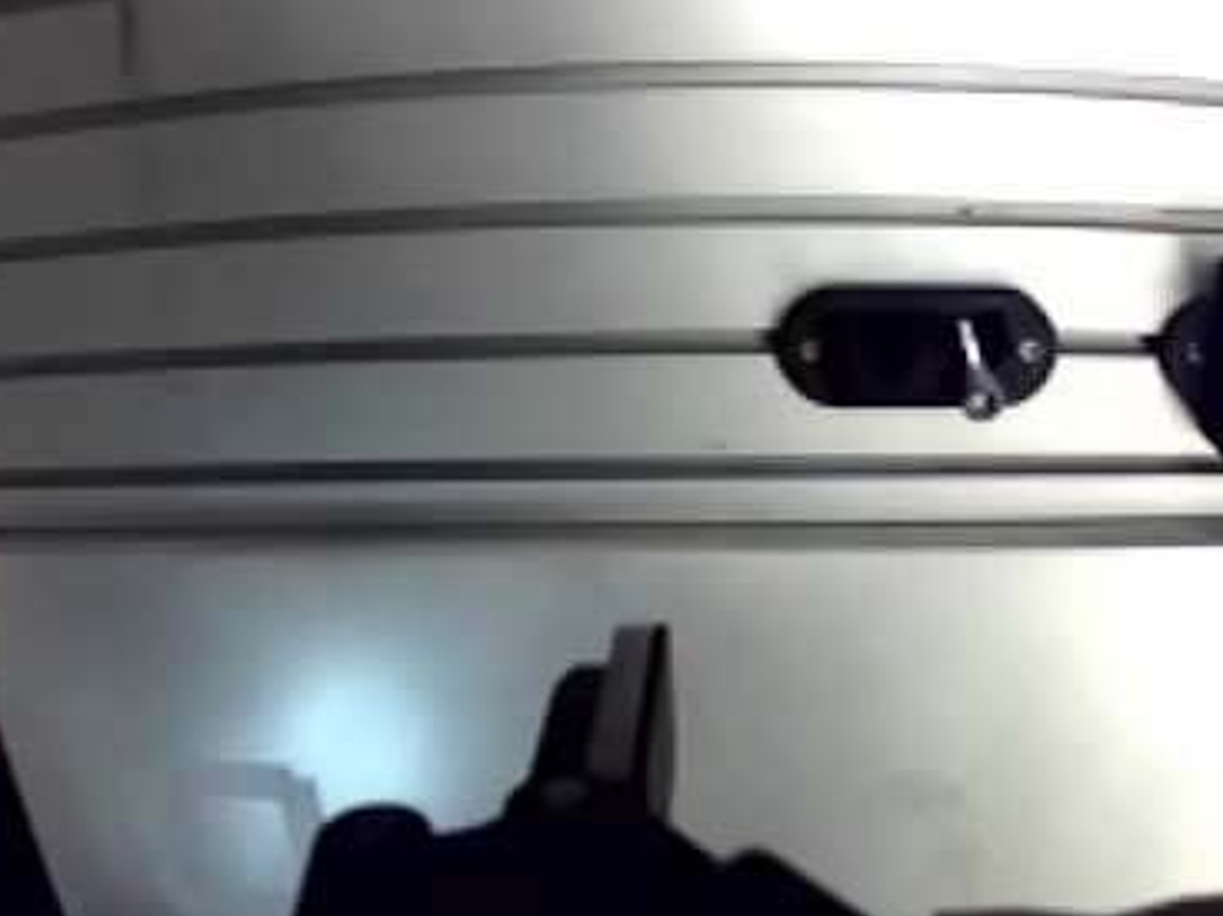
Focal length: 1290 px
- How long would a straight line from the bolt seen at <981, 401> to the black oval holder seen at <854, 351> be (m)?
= 0.051
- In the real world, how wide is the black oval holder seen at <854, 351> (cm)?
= 4.6
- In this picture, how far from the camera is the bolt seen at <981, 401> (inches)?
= 17.1
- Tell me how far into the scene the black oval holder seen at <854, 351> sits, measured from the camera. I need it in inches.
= 18.0
